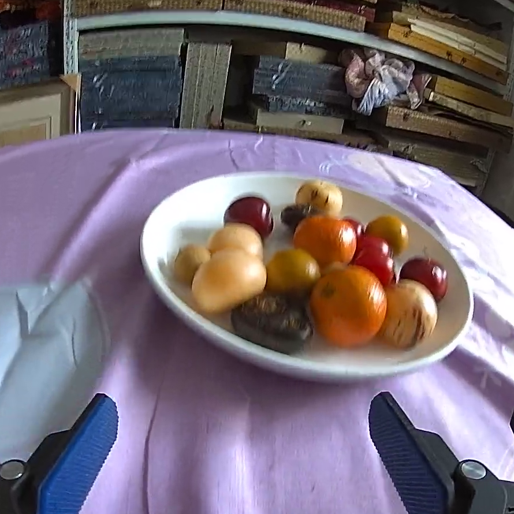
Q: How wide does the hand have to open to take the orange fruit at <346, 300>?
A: 46 mm
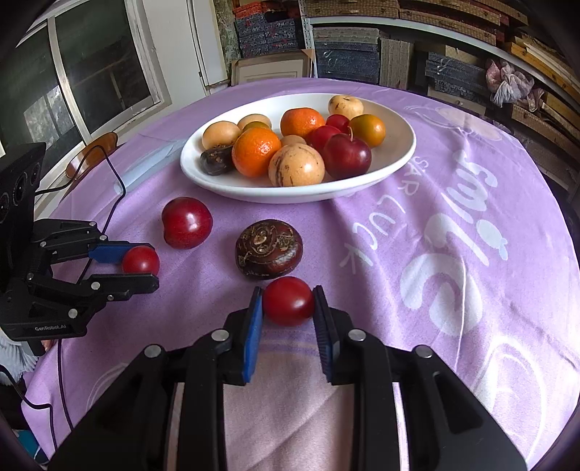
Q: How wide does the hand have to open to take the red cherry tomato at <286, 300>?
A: 27 mm
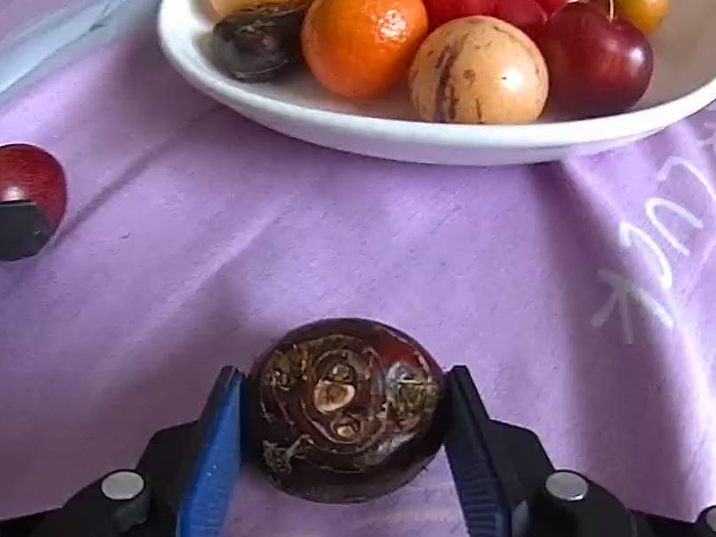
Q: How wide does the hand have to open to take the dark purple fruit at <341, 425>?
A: 37 mm
